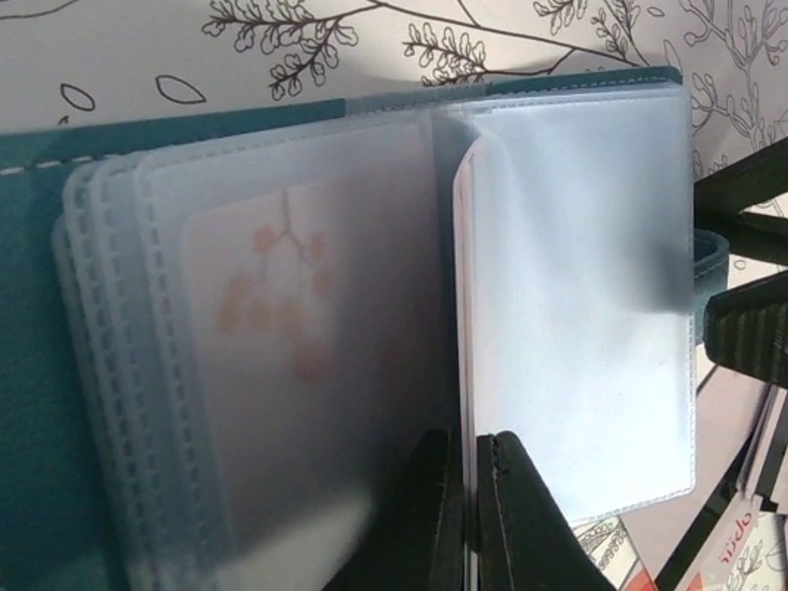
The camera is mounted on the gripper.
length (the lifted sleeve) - 9.2 cm
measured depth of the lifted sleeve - 12.9 cm
